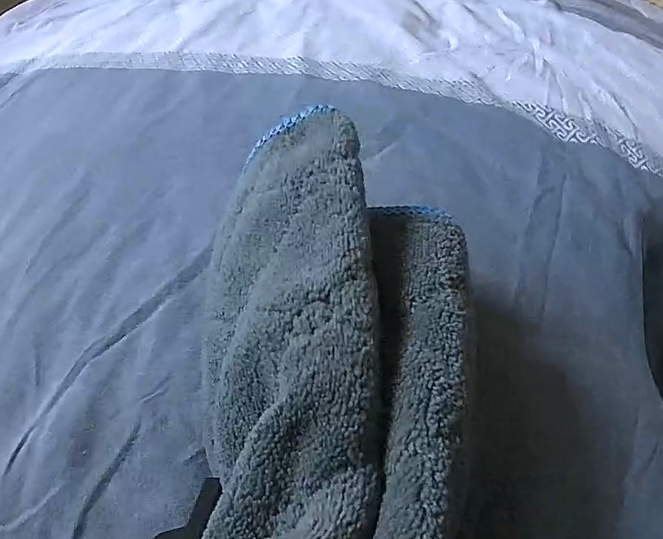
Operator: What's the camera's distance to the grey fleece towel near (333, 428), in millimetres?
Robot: 67 mm.
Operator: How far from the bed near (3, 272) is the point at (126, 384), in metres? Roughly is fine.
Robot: 0.07 m.
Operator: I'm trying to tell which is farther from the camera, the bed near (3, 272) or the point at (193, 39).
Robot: The point at (193, 39).
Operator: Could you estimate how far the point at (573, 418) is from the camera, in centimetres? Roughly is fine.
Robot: 11 cm.
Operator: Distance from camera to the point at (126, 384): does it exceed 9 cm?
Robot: Yes.
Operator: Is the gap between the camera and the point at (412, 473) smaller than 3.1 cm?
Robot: No.
